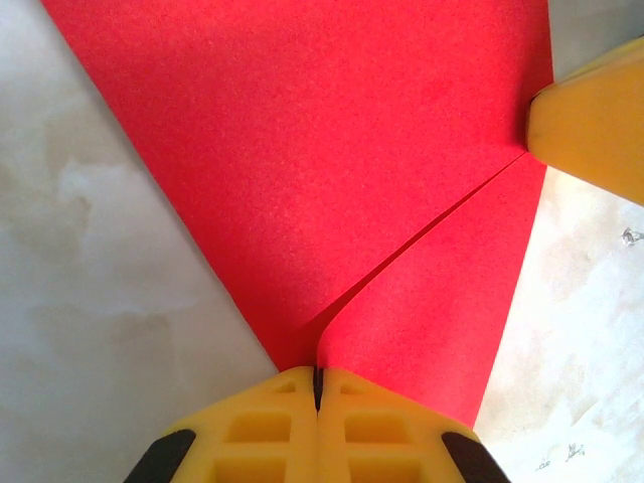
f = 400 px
the spot at pixel column 371, row 359 camera range - 99mm.
the spot at pixel column 237, row 321 distance from viewpoint - 84mm.
estimated depth of the spot at pixel column 321, row 162 - 83mm.
the spot at pixel column 385, row 278 camera distance - 95mm.
